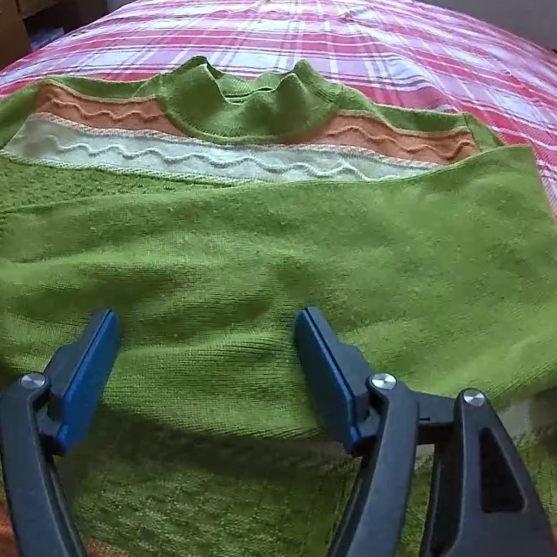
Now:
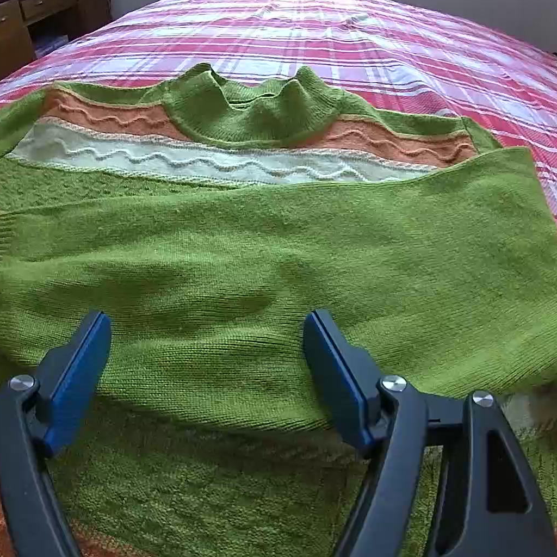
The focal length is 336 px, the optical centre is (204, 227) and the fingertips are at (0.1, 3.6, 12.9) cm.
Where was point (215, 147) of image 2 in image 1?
[210, 142]
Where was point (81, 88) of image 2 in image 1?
[75, 83]
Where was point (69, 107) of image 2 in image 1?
[62, 102]
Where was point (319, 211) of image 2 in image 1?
[317, 210]
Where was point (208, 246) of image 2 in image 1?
[202, 247]
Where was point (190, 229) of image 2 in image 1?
[184, 229]
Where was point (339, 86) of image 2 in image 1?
[338, 80]
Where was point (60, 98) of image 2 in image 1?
[52, 92]
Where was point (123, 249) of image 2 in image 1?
[115, 250]
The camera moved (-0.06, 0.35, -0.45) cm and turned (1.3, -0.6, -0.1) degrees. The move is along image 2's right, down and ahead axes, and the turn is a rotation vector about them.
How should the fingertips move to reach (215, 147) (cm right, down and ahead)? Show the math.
Same point in image 1: (210, 142)
Lens distortion: small
With the camera's turn undone = (210, 142) rotated by (-1.3, 0.6, 0.1) degrees = (214, 150)
Disparity in y = 150 - 147 = 3 px, too small to triangulate
Depth ≈ 21.2 cm
Right of the camera ≈ 0.7 cm
Down from the camera ≈ -5.2 cm
Offset = (right, down, depth) - fingertips = (0.7, -5.2, 21.2) - (0.1, 3.6, 12.9) = (0.6, -8.8, 8.3) cm
Between the fingers? no
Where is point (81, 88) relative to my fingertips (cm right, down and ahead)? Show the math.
Same point in image 1: (75, 83)
Lens distortion: too large to triangulate
Depth ≈ 26.3 cm
Right of the camera ≈ -10.8 cm
Down from the camera ≈ -12.2 cm
Offset = (right, down, depth) - fingertips = (-10.8, -12.2, 26.3) - (0.1, 3.6, 12.9) = (-10.9, -15.8, 13.4) cm
Between the fingers? no
